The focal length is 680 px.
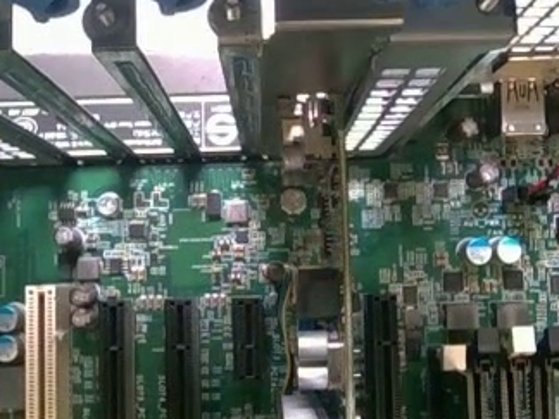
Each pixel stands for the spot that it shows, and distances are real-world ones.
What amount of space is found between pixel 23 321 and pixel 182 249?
5.4 cm

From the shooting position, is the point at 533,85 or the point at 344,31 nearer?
the point at 344,31

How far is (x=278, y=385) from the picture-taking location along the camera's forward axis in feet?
0.693

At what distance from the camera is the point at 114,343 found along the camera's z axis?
0.208 metres

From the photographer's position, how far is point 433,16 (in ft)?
0.357

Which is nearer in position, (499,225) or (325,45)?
(325,45)

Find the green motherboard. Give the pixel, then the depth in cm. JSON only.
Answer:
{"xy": [207, 247], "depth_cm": 21.5}

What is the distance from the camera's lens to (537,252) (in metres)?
0.216

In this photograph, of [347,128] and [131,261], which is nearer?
[347,128]

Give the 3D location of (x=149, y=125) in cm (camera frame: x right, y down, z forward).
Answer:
(-3.5, -2.2, 18.0)

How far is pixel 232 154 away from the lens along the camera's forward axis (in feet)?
0.700

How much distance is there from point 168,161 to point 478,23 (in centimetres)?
12.7

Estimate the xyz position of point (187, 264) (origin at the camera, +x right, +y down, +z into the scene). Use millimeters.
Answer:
(-29, 18, 214)

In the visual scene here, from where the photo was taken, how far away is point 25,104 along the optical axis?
150 millimetres

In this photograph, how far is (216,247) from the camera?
8.45 inches

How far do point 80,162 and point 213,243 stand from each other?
0.164 feet

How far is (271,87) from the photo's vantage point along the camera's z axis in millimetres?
136

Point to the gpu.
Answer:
(313,369)

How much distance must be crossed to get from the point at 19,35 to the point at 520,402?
0.573 feet
